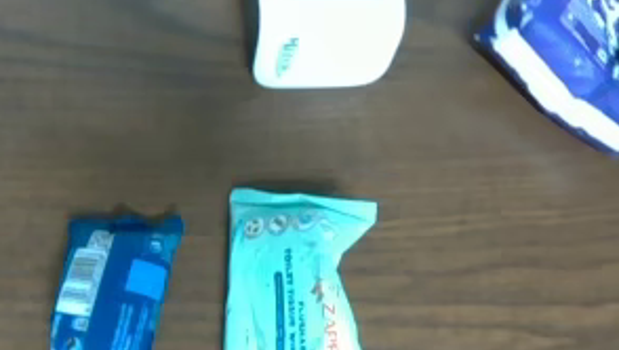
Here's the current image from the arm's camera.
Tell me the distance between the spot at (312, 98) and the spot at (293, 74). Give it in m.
0.023

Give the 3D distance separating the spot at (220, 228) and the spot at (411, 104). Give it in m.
0.158

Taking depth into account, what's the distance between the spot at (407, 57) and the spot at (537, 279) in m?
0.171

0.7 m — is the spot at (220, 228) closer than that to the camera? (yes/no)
yes

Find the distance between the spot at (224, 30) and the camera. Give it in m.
0.451

